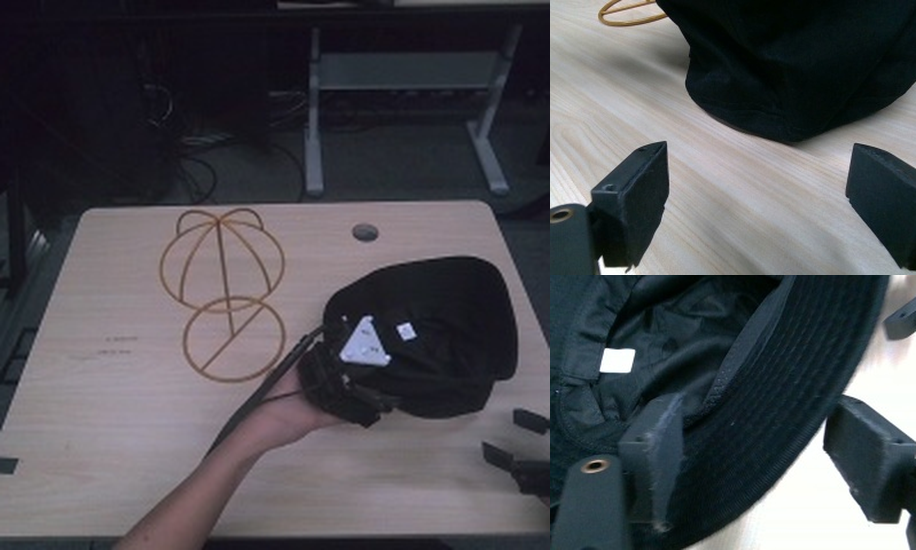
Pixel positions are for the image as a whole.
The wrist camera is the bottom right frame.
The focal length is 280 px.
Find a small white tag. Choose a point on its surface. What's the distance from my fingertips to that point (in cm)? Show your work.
Where the fingertips would meet: at (753, 414), depth ≈ 11.4 cm
Small white tag: at (617, 360), depth ≈ 25.2 cm
Ahead = object depth - fingertip depth = 25.2 - 11.4 = 13.8 cm
Right of the fingertips ≈ -11.1 cm
Down from the fingertips ≈ -4.0 cm
Straight-line distance = √(ahead² + right² + down²) = √(13.8² + (-11.1)² + (-4.0)²) = 18.2 cm
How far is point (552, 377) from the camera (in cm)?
24.1
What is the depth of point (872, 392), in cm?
22.6
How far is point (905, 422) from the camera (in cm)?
21.1
